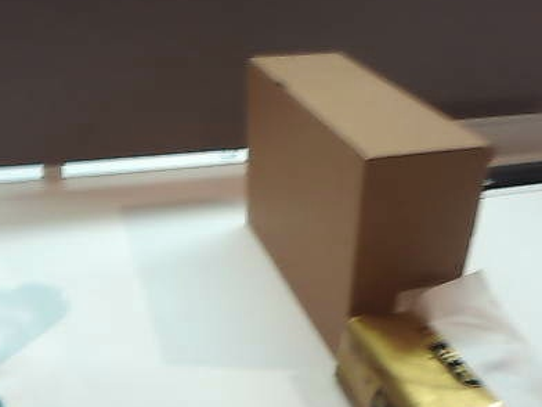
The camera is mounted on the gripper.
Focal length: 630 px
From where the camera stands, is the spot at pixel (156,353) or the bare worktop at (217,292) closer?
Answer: spot at pixel (156,353)
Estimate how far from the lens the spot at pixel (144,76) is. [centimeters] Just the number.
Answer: 68.4
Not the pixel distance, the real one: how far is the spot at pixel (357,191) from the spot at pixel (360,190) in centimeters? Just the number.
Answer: 0.4
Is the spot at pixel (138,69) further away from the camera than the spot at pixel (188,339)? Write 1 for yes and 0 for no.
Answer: 1
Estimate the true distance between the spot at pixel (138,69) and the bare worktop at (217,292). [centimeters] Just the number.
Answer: 27.9
